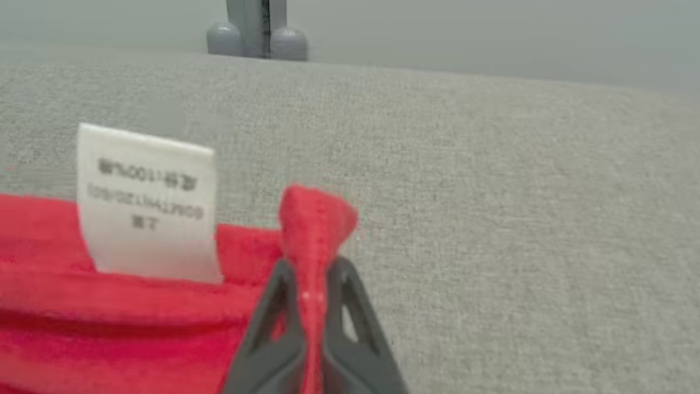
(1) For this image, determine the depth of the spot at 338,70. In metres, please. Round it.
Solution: I'd estimate 0.30 m.
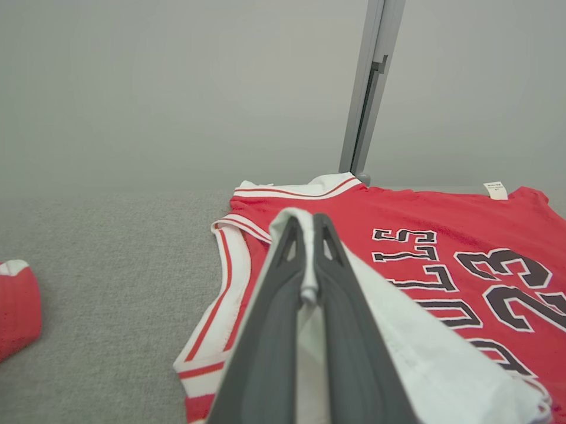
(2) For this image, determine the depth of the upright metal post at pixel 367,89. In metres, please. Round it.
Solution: I'd estimate 0.59 m.
